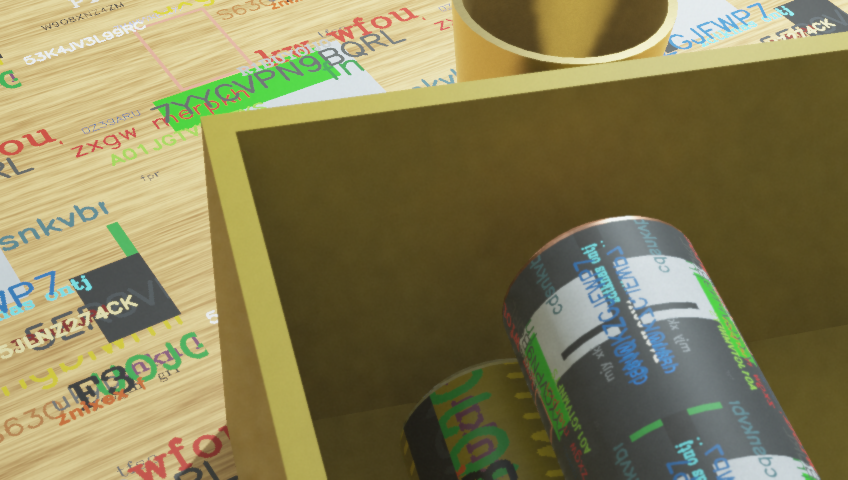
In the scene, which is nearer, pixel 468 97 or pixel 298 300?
pixel 468 97

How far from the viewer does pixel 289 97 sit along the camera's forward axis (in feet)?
1.802

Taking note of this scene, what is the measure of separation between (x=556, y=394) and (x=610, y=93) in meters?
0.084

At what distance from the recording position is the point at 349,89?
0.554 metres

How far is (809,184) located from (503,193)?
96 mm

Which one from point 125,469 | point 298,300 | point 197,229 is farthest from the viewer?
point 197,229

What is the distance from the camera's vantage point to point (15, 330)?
45.8 centimetres

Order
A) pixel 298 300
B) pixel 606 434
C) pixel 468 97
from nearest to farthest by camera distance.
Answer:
pixel 606 434 < pixel 468 97 < pixel 298 300

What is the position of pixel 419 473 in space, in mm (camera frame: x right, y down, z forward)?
(-1, 62, 380)

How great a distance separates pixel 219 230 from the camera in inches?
13.65

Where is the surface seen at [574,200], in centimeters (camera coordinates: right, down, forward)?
(4.2, -1.1, 39.6)

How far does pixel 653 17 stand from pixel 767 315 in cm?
10.2

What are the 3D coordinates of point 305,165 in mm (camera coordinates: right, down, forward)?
(-30, -19, 361)

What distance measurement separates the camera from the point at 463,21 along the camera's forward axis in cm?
43.3

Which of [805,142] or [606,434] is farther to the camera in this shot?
[805,142]

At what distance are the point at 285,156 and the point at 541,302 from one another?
0.241 feet

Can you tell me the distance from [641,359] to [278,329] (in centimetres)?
8.3

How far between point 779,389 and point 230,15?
27.3 centimetres

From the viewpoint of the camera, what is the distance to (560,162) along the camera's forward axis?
38.4cm

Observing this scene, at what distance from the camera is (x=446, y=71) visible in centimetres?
56.5

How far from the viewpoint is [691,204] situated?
410 mm

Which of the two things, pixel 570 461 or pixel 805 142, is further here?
pixel 805 142

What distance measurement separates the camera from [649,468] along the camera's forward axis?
0.308 metres
